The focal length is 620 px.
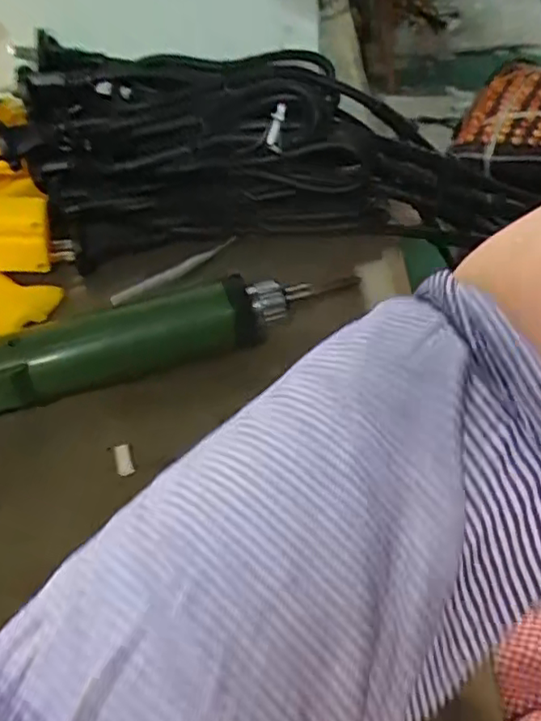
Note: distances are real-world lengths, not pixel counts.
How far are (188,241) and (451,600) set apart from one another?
1.074 feet

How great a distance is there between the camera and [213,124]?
1.336ft

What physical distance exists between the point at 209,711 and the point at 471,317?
99 millimetres

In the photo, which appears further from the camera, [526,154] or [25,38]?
[526,154]

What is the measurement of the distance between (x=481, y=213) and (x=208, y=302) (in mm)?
236

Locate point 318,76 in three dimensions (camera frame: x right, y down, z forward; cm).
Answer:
(3.2, -19.4, 42.6)

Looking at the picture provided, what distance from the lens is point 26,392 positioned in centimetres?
31.1

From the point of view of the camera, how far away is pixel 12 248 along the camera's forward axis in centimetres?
38.6

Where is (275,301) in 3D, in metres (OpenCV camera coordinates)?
(0.003, -0.033, 0.341)

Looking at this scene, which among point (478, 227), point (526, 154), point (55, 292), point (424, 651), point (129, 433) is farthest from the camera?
point (526, 154)

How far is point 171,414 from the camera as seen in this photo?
1.072 ft

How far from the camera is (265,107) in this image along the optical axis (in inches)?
15.48

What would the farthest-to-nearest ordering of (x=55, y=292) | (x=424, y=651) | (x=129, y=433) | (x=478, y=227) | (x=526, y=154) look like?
(x=526, y=154), (x=478, y=227), (x=55, y=292), (x=129, y=433), (x=424, y=651)

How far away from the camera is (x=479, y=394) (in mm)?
138

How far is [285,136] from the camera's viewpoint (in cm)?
39.2

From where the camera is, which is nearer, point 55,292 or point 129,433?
point 129,433

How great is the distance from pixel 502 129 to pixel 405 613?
42.22 inches

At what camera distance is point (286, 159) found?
40.1 cm

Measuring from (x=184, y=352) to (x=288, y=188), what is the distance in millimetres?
144

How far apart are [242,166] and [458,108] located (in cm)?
106.0

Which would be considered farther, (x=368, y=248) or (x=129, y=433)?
(x=368, y=248)

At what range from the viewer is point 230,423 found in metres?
0.175

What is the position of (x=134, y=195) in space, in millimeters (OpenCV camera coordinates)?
(-92, -111, 418)
